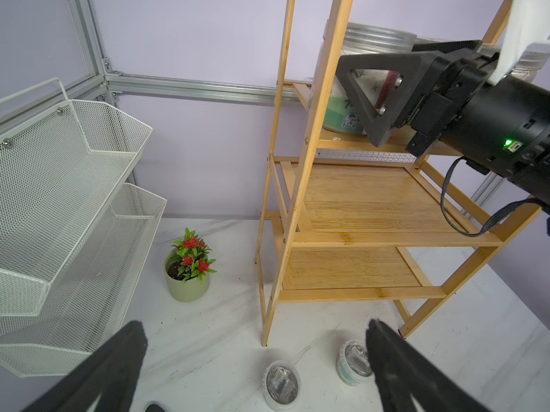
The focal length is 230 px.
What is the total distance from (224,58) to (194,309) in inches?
22.13

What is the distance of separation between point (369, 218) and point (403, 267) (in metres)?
0.20

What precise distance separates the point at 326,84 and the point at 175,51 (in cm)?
47.0

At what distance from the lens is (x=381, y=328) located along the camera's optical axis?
3.66 inches

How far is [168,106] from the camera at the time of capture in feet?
1.90

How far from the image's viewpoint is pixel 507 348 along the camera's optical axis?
0.60 m

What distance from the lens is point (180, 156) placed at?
66.7cm

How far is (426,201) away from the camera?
44.4cm

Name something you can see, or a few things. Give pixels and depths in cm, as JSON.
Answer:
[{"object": "jar", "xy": [339, 117], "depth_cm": 23.9}]

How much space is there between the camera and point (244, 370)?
0.48 meters

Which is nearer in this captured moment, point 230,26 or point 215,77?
point 230,26

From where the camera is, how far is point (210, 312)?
0.55 metres

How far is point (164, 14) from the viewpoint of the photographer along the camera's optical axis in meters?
0.46

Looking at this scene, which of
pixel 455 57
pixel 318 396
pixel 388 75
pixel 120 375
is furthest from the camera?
pixel 318 396

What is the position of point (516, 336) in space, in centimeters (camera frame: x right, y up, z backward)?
(60.7, -30.8, -63.4)

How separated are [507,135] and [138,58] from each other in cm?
63.7

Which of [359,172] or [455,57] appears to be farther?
[359,172]

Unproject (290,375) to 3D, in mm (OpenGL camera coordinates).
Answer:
(27, -292, -432)
